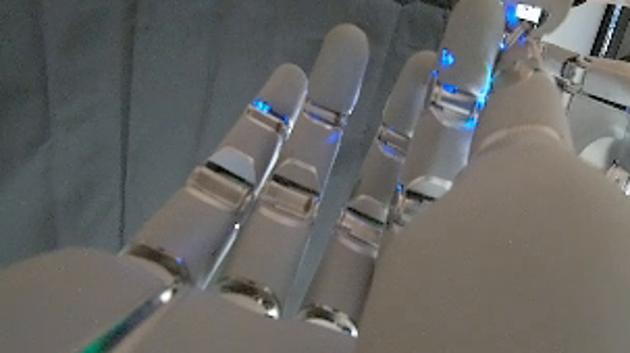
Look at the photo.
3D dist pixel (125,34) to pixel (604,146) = 599 millimeters
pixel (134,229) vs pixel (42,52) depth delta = 136 millimeters
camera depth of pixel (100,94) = 695 millimeters
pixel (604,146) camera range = 322 millimeters
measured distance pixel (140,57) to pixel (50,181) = 199 millimeters
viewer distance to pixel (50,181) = 713 millimeters
